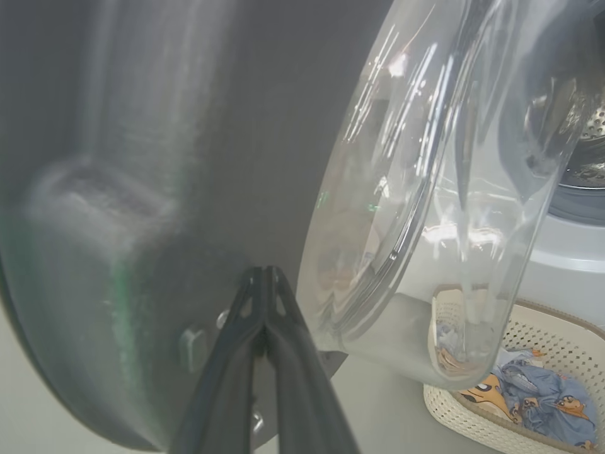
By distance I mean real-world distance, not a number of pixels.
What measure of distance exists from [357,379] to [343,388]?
0.101 ft

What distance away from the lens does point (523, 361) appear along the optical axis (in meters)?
0.595

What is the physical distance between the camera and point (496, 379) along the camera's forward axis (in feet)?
1.810

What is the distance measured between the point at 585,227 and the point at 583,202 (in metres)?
0.043

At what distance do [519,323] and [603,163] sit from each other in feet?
1.000

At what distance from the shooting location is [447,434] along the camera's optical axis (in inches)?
21.19

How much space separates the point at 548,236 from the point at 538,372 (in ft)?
0.800

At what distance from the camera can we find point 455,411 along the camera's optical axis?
0.481 meters

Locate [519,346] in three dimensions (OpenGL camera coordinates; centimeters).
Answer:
(39.9, -22.1, -61.5)

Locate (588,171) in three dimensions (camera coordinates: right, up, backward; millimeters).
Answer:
(386, 75, -445)

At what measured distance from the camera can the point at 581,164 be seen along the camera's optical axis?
0.443 meters

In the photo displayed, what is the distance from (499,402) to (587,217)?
0.307 m

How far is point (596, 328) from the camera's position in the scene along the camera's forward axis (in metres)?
0.566

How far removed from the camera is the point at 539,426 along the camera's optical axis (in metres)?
0.516

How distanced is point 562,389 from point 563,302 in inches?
5.47

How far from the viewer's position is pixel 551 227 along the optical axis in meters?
0.503

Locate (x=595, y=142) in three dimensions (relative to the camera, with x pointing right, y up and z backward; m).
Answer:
(0.377, 0.109, -0.423)

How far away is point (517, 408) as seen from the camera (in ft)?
1.757
